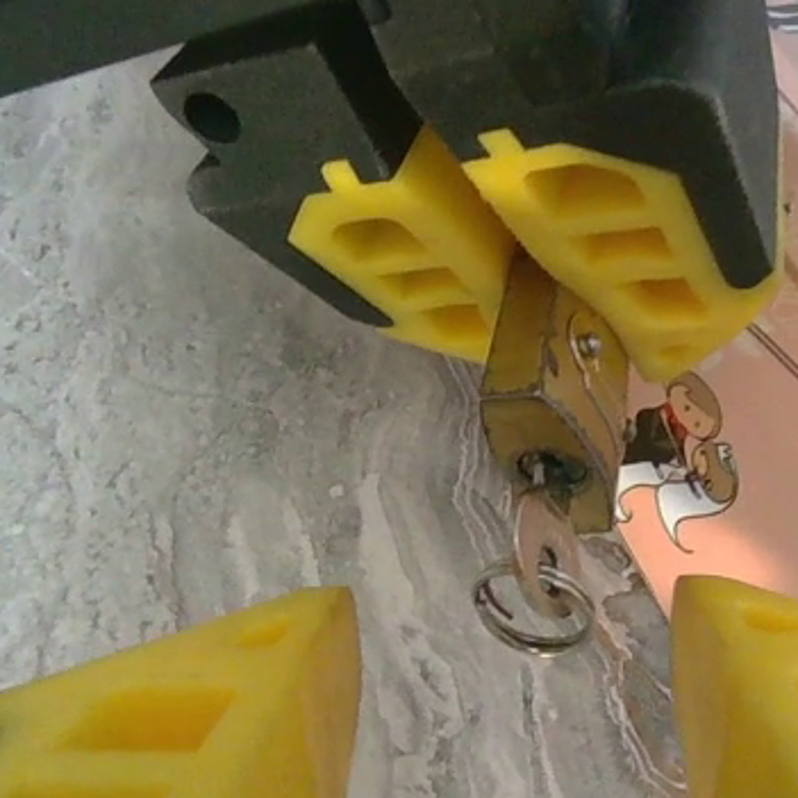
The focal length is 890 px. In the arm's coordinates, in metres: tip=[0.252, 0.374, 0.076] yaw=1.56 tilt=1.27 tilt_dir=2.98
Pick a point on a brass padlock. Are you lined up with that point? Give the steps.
Brass padlock: pixel (553, 389)
Where the gripper would land, going straight down: (346, 782)
Error right in the picture ≈ -0.002 m
Error up in the picture ≈ 0.021 m
Picture right, in the arm's axes = (cos(yaw), sin(yaw)) = (cos(1.56), sin(1.56)) = (0.011, 1.000)
Picture up, in the arm's axes = (-sin(yaw), cos(yaw)) = (-1.000, 0.011)
Move = error right × picture right + error up × picture up = -0.002 × (0.011, 1.000) + 0.021 × (-1.000, 0.011) = (-0.021, -0.002) m
Target = tip + move = (0.252, 0.374) + (-0.021, -0.002) = (0.231, 0.372) m
Distance to move = √((-0.021)² + (-0.002)²) = 0.021 m
Lined up (within 0.02 m)? 0.021 ≥ 0.02, so no
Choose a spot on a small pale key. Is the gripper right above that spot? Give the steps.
Small pale key: pixel (542, 544)
Where the gripper would land, going straight down: (346, 782)
Error right in the picture ≈ 0.003 m
Error up in the picture ≈ 0.011 m
Picture right, in the arm's axes = (cos(yaw), sin(yaw)) = (cos(1.56), sin(1.56)) = (0.011, 1.000)
Picture up, in the arm's axes = (-sin(yaw), cos(yaw)) = (-1.000, 0.011)
Move = error right × picture right + error up × picture up = 0.003 × (0.011, 1.000) + 0.011 × (-1.000, 0.011) = (-0.011, 0.003) m
Target = tip + move = (0.252, 0.374) + (-0.011, 0.003) = (0.241, 0.377) m
Distance to move = √((-0.011)² + 0.003²) = 0.011 m
Lined up (within 0.02 m)? 0.011 < 0.02, so yes
